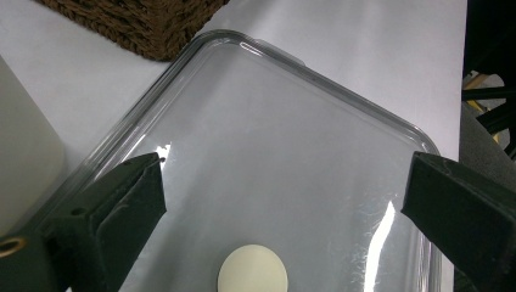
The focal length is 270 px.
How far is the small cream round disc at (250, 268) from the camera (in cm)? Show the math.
Real size ≈ 3.2 cm
Edges: (220, 268), (284, 268)
Size in the image = 284 - 220 = 64 px
Depth = focal length · real size / size in the image = 270 · 3.2 / 64 = 13.5 cm
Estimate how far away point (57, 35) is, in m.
0.16
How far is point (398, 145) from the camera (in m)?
0.20
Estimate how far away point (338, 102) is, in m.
0.20
